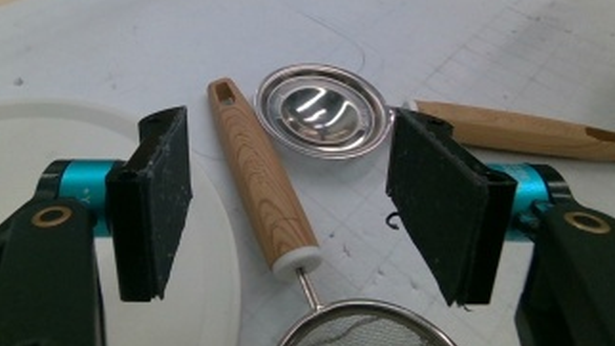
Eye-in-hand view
Does a 0.9 cm opening suffice to grasp the wooden handle at (256, 169) across its width? True or false? Answer: false
what depth is the wooden handle at (256, 169) at
Measure in cm. Answer: 18.4 cm
